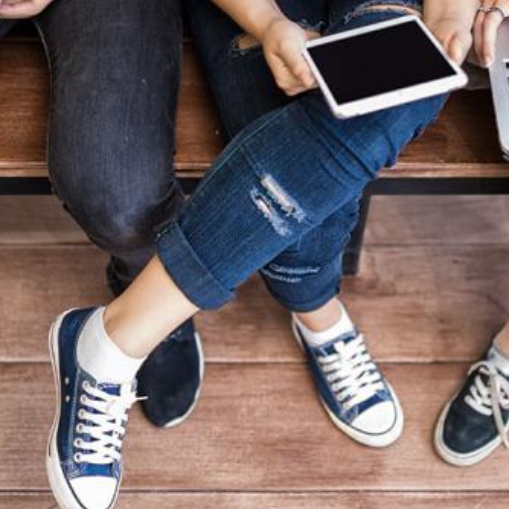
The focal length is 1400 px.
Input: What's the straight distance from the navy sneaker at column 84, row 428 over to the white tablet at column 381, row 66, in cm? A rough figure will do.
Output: Approximately 53 centimeters
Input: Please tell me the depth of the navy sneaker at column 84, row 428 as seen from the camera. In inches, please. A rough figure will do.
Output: Approximately 62 inches
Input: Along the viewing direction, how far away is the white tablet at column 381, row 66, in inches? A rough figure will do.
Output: Approximately 57 inches
